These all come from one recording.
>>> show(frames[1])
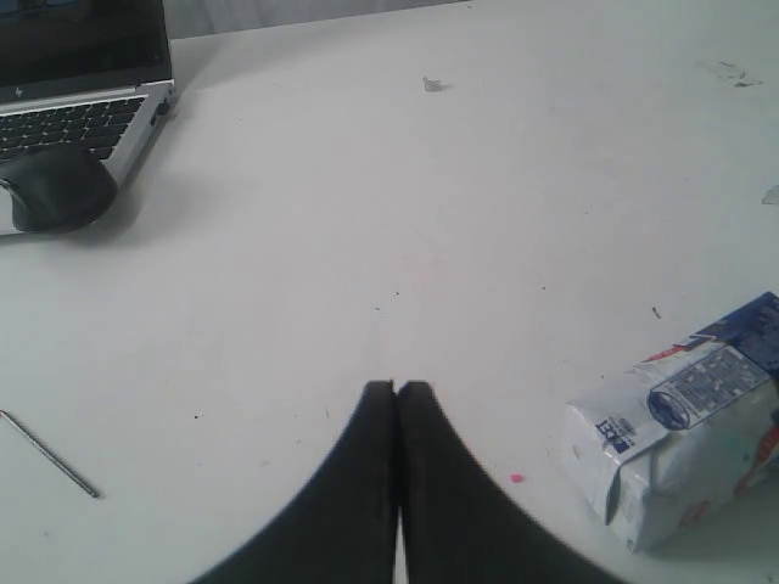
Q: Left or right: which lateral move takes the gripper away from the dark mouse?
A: Right
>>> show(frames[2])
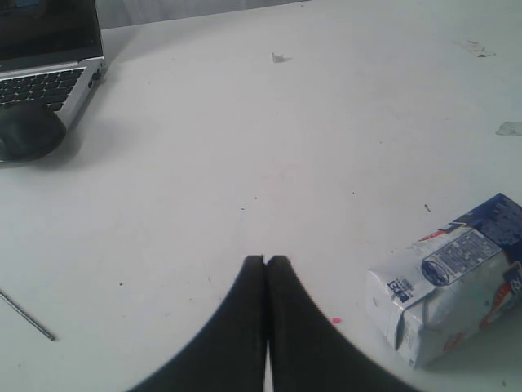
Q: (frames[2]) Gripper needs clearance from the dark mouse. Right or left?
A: Right
